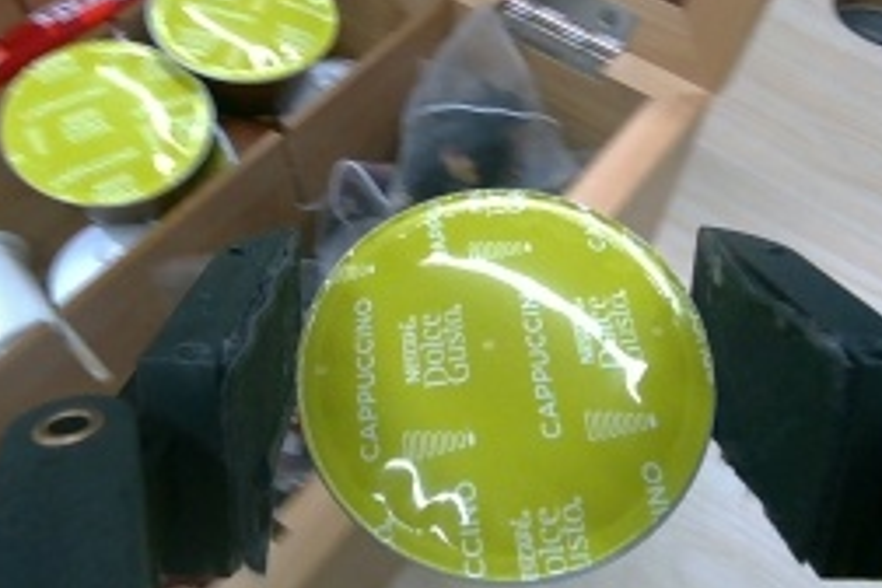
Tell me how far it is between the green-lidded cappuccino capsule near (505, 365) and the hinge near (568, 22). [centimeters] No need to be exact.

16

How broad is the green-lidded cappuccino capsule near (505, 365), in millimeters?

44

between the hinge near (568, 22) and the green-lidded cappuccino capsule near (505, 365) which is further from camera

hinge

